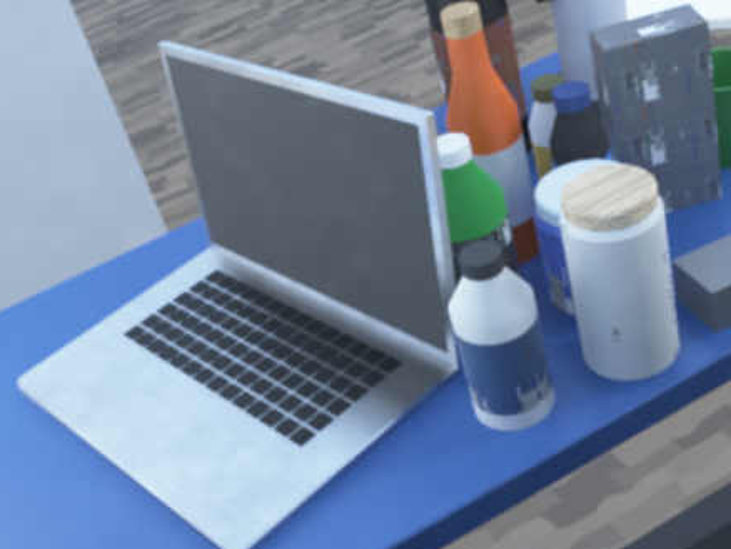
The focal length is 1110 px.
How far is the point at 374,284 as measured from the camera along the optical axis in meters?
0.908

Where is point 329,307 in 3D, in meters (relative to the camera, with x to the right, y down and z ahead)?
(-0.031, 0.029, 0.976)

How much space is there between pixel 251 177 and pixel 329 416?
244 mm

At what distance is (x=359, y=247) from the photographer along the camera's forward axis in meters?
0.901

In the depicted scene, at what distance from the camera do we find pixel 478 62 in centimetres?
88.4

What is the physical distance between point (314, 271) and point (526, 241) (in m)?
0.187

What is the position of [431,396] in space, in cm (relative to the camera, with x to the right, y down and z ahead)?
(5.1, 9.4, 85.9)

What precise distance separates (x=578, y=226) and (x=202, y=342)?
1.234 feet

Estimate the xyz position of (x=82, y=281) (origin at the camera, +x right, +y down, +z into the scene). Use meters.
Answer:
(-0.290, 0.007, 1.142)

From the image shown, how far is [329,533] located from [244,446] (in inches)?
4.51

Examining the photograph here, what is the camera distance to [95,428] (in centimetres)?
92.1

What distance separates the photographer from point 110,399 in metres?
0.948

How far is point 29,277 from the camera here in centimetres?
223.2

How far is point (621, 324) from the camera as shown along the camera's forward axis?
788 millimetres

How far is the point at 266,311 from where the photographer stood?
996 mm

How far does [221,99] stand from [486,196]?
26.6cm

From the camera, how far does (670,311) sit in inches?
31.46
